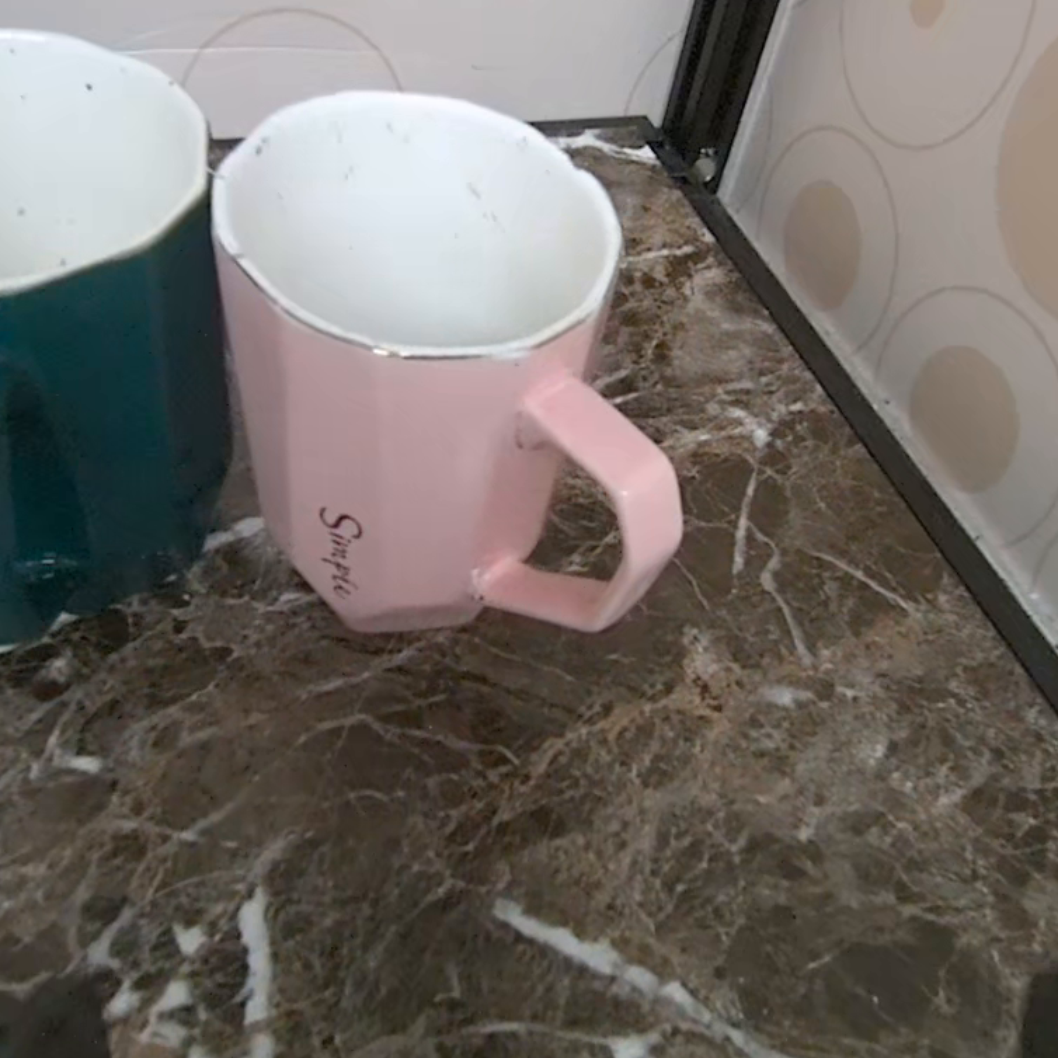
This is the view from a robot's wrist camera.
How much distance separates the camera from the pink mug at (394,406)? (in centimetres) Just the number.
17.7
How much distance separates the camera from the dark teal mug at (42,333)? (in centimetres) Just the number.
16.9
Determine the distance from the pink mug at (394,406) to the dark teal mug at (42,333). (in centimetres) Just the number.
6.3
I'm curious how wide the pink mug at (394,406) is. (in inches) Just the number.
3.0
